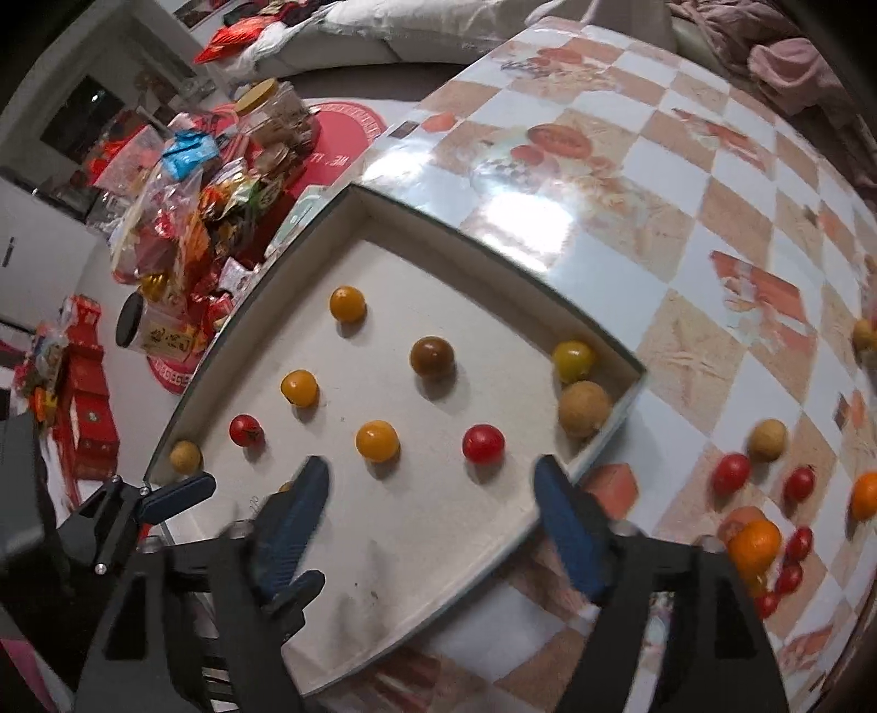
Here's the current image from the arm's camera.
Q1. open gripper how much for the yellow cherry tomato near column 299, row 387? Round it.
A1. 1 in

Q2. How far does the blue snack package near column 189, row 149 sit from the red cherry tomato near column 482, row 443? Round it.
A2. 33 in

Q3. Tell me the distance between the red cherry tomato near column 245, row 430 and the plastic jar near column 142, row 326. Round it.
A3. 16 in

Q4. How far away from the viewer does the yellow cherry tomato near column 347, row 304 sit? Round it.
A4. 7 in

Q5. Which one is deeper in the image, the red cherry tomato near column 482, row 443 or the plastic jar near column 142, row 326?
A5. the plastic jar

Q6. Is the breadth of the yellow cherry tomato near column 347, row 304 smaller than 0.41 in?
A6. no

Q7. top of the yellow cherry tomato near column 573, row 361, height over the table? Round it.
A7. 1 in

